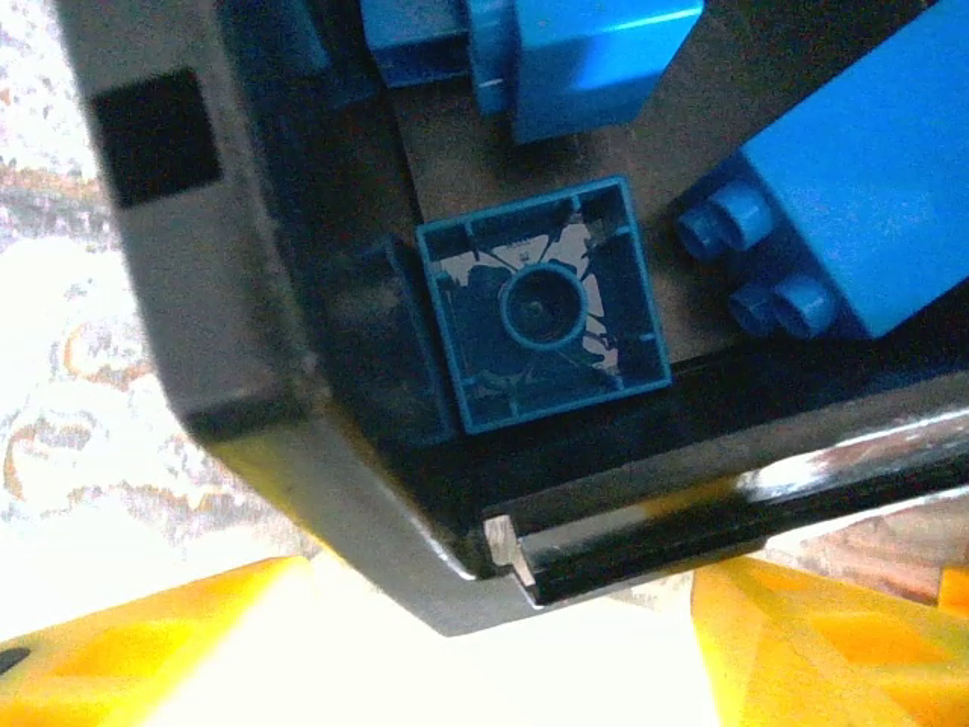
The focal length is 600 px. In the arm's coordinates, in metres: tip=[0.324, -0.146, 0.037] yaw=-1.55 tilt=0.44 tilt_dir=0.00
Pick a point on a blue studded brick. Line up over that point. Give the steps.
Blue studded brick: pixel (863, 182)
Where the gripper would land: (500, 588)
Error right in the picture ≈ 0.048 m
Error up in the picture ≈ 0.059 m
Picture right, in the arm's axes = (cos(yaw), sin(yaw)) = (cos(-1.55), sin(-1.55)) = (0.021, -1.000)
Picture up, in the arm's axes = (-sin(yaw), cos(yaw)) = (1.000, 0.021)
Move = error right × picture right + error up × picture up = 0.048 × (0.021, -1.000) + 0.059 × (1.000, 0.021) = (0.060, -0.047) m
Goal = tip + move = (0.324, -0.146) + (0.060, -0.047) = (0.384, -0.193) m
Length of the move = √(0.060² + (-0.047)²) = 0.076 m
Lined up before moving (within 0.02 m)? 0.076 ≥ 0.02, so no
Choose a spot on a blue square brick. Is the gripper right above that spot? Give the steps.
Blue square brick: pixel (542, 302)
Where the gripper would land: (500, 588)
Error right in the picture ≈ 0.008 m
Error up in the picture ≈ 0.046 m
Picture right, in the arm's axes = (cos(yaw), sin(yaw)) = (cos(-1.55), sin(-1.55)) = (0.021, -1.000)
Picture up, in the arm's axes = (-sin(yaw), cos(yaw)) = (1.000, 0.021)
Move = error right × picture right + error up × picture up = 0.008 × (0.021, -1.000) + 0.046 × (1.000, 0.021) = (0.046, -0.007) m
Goal = tip + move = (0.324, -0.146) + (0.046, -0.007) = (0.370, -0.153) m
Length of the move = √(0.046² + (-0.007)²) = 0.047 m
Lined up (within 0.02 m)? 0.047 ≥ 0.02, so no
